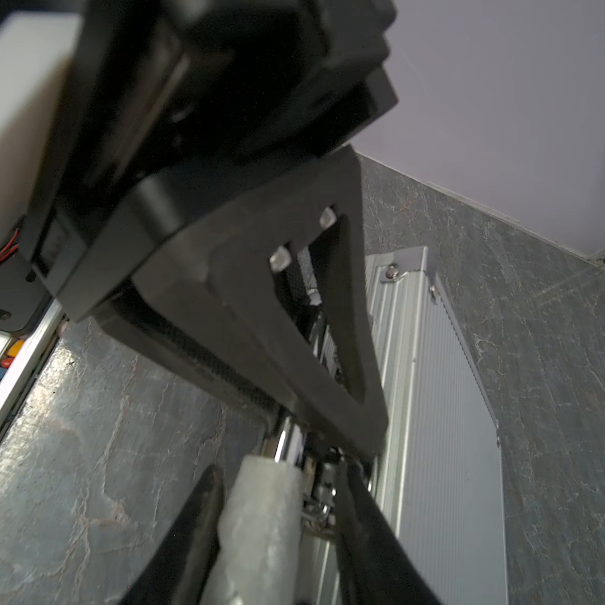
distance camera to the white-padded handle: 73 mm.
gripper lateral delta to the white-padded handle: 4 mm left.
